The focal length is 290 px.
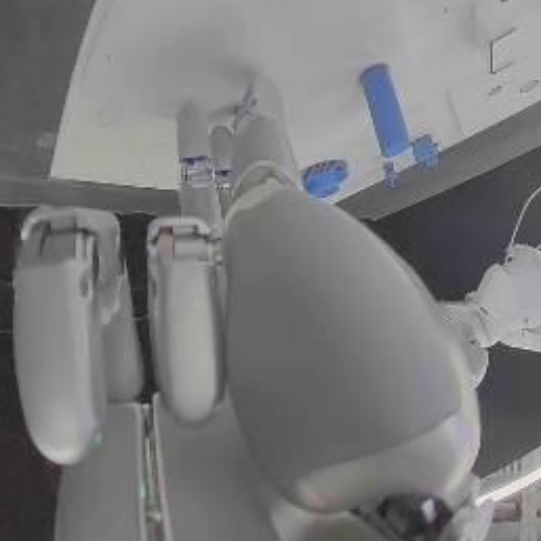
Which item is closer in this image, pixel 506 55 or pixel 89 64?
pixel 89 64

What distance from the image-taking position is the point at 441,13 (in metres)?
0.10

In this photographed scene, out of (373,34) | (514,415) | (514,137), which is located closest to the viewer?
(373,34)

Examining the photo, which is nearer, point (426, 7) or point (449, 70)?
point (426, 7)

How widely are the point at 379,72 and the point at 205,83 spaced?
8.8cm

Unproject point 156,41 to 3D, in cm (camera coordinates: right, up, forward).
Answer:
(-4.5, 6.6, 8.7)

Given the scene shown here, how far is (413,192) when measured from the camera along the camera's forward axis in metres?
0.57

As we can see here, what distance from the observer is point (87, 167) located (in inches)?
7.17

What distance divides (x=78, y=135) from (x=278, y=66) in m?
0.13

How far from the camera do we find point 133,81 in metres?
0.10

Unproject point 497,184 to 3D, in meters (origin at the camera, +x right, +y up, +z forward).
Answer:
(0.661, 0.169, 0.643)

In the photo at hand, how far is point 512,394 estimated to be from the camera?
0.71 meters

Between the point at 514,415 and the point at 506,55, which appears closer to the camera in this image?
the point at 506,55

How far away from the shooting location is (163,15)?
0.256 ft

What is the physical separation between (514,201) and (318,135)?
79.5 cm

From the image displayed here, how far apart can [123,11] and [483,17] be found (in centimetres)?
16.6

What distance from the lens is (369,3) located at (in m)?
0.09

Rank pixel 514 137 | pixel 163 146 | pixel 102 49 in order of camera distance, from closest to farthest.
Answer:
1. pixel 102 49
2. pixel 163 146
3. pixel 514 137

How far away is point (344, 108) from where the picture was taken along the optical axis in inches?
6.38

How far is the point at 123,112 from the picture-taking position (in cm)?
13.6

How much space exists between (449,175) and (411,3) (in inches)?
20.07

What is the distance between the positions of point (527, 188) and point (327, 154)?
783 millimetres

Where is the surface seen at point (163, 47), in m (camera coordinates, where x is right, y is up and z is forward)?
(-0.044, 0.066, 0.091)
